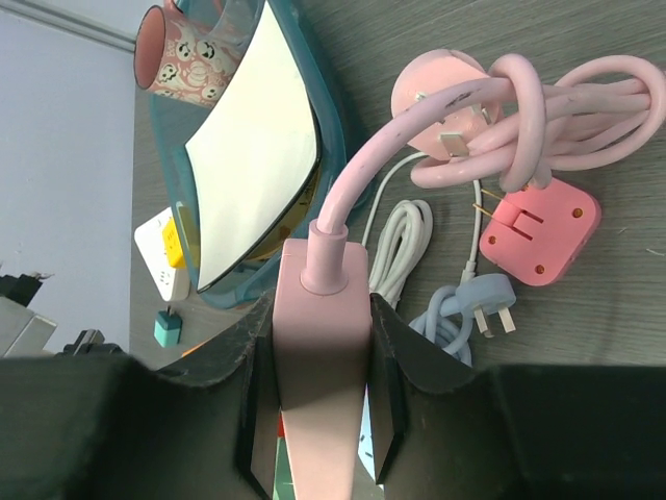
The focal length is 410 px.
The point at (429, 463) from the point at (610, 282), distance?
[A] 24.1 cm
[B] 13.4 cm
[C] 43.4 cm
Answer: A
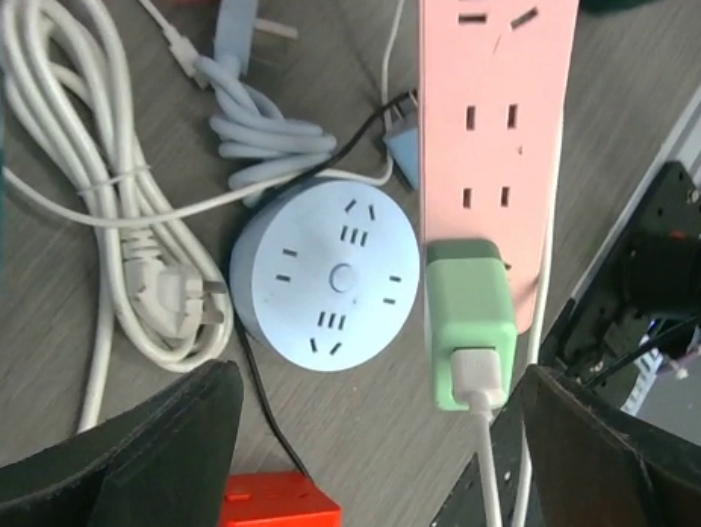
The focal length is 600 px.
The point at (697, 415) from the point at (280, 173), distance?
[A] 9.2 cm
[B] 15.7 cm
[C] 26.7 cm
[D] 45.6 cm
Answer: D
